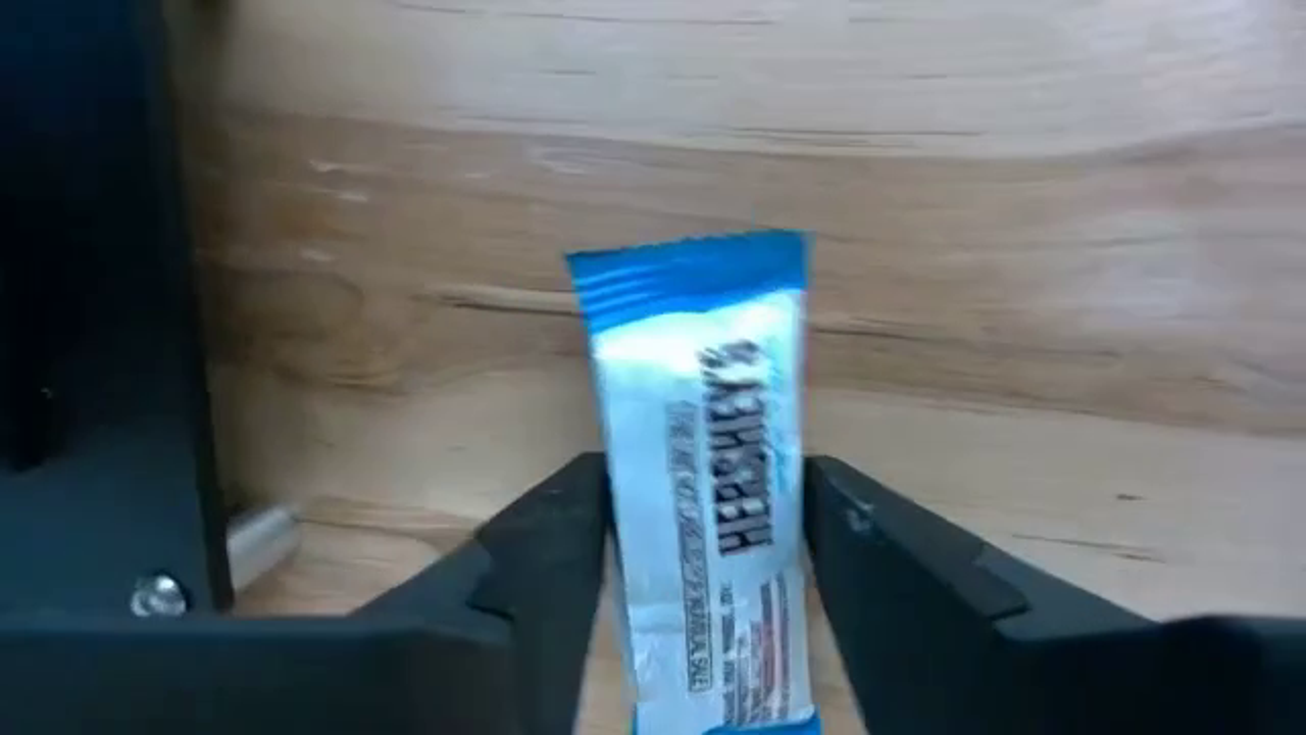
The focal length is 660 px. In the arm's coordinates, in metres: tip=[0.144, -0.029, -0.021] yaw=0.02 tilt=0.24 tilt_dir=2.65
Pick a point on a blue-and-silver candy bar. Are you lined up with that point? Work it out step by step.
Blue-and-silver candy bar: pixel (713, 480)
Spot straight below the gripper: (719, 489)
Error right in the image ≈ 0.001 m
Error up in the image ≈ 0.009 m
Image right, in the arm's axes = (cos(yaw), sin(yaw)) = (cos(0.02), sin(0.02)) = (1.000, 0.020)
Image up, in the arm's axes = (-sin(yaw), cos(yaw)) = (-0.020, 1.000)
Move = error right · image right + error up · image up = 0.001 · (1.000, 0.020) + 0.009 · (-0.020, 1.000) = (0.001, 0.009) m
Target = tip + move = (0.144, -0.029) + (0.001, 0.009) = (0.145, -0.020) m
Distance to move = √(0.001² + 0.009²) = 0.009 m
Lined up (within 0.02 m)? 0.009 < 0.02, so yes
